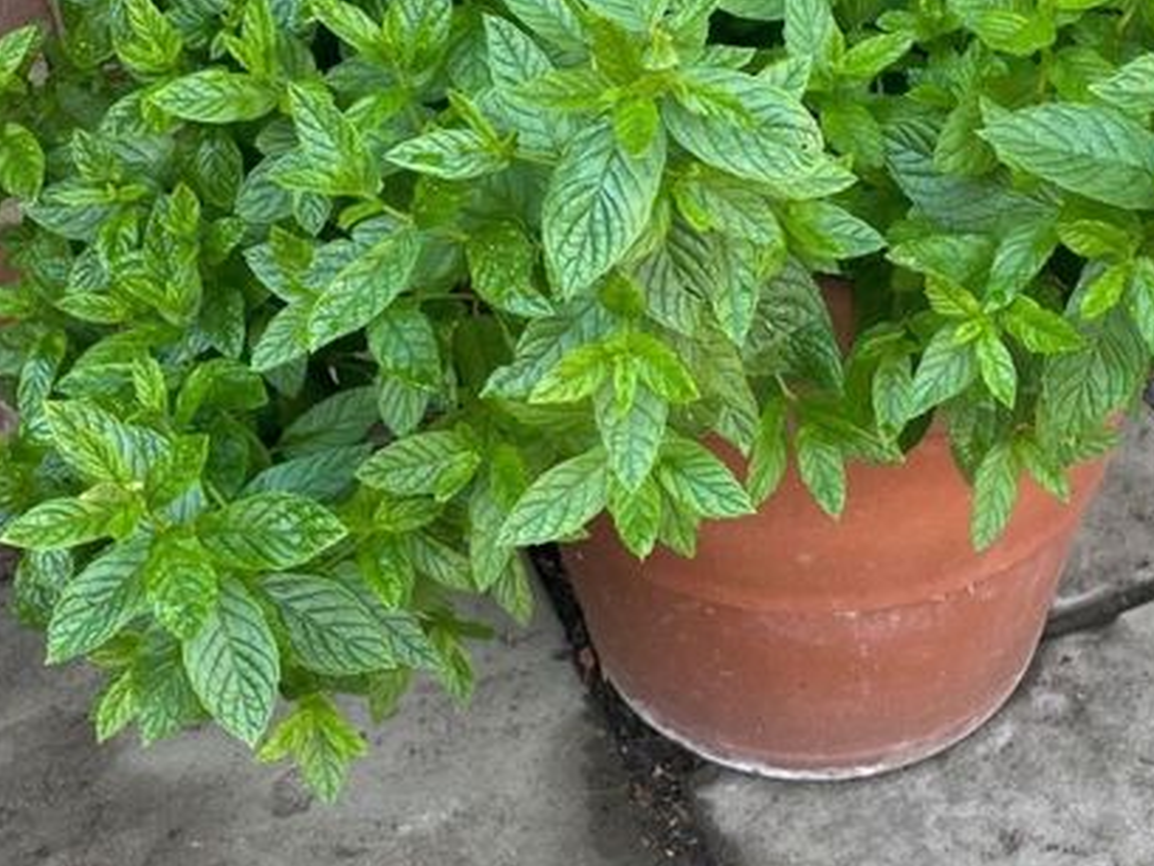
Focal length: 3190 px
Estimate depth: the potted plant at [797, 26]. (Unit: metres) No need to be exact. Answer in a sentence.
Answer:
From the lens, the potted plant at [797, 26] is about 1.1 m away.
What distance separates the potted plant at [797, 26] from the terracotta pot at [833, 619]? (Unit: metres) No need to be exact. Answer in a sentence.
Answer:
The segment joining the potted plant at [797, 26] and the terracotta pot at [833, 619] has a length of 0.3 m.
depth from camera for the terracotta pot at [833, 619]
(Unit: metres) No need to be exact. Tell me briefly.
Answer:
The terracotta pot at [833, 619] sits 1.3 m from the camera.
